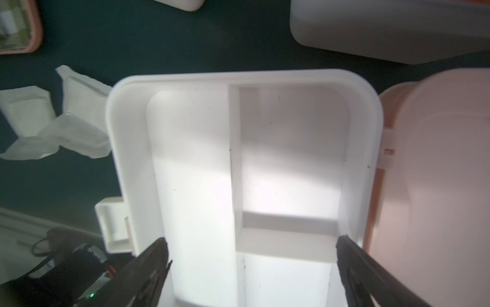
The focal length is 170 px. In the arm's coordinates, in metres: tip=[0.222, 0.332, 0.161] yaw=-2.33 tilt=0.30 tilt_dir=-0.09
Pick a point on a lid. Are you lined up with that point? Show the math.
Lid: at (439, 112)
Where the gripper would land: (260, 204)
Offset right in the picture ≈ 0.111 m
Offset up in the picture ≈ 0.069 m
Picture right, in the arm's axes = (cos(yaw), sin(yaw)) = (cos(-2.33), sin(-2.33)) = (-0.688, -0.725)
Picture up, in the arm's axes = (-sin(yaw), cos(yaw)) = (0.725, -0.688)
Move = offset right · picture right + offset up · picture up = 0.111 · (-0.688, -0.725) + 0.069 · (0.725, -0.688) = (-0.026, -0.128) m
Target = tip + move = (0.222, 0.332) + (-0.026, -0.128) = (0.196, 0.204) m
Distance to move = √((-0.026)² + (-0.128)²) = 0.131 m
Lined up (within 0.02 m)? 0.131 ≥ 0.02, so no
